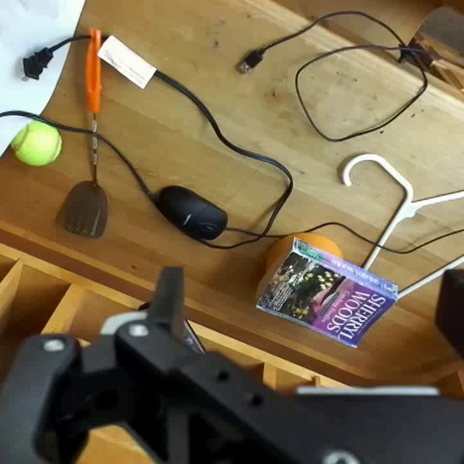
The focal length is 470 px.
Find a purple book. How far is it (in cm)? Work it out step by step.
Pixel: (320, 292)
Endpoints: (269, 270), (377, 319)
Size in pixels = √((377 − 269)² + (319 − 270)²) = 119 px
Real size ≈ 17.5 cm
Distance = focal length × real size ÷ size in pixels = 470 × 17.5 ÷ 119 = 69.1 cm
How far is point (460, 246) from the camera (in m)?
0.681
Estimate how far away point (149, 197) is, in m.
0.702
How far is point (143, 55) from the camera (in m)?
0.583
